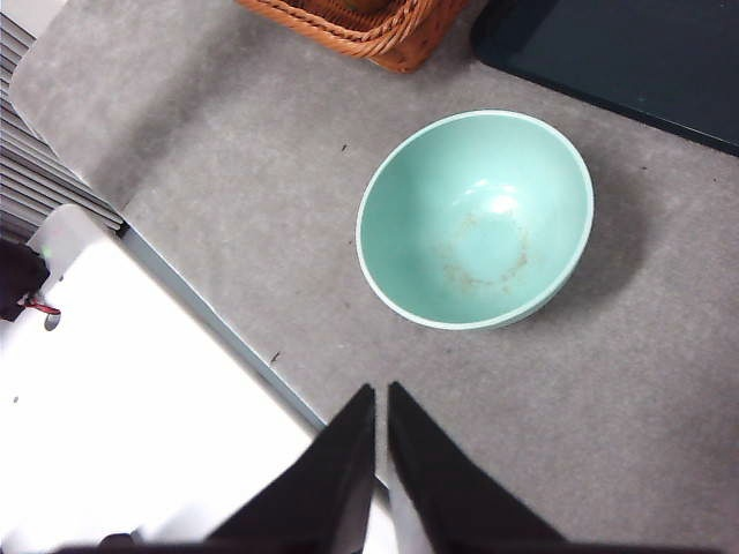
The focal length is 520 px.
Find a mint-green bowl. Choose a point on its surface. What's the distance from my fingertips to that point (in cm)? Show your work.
Where the fingertips would meet: pixel (382, 400), depth: about 12.3 cm
Mint-green bowl: pixel (476, 218), depth: about 31.4 cm
Ahead = object depth - fingertip depth = 31.4 - 12.3 = 19.1 cm
Right of the fingertips: about 5.8 cm
Down from the fingertips: about -6.4 cm
Total distance = sqrt(ahead^2 + right^2 + down^2) = sqrt(19.1^2 + 5.8^2 + (-6.4)^2) = 21.0 cm
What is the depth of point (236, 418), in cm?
33.9
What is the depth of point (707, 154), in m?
0.277
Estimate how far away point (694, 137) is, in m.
0.281
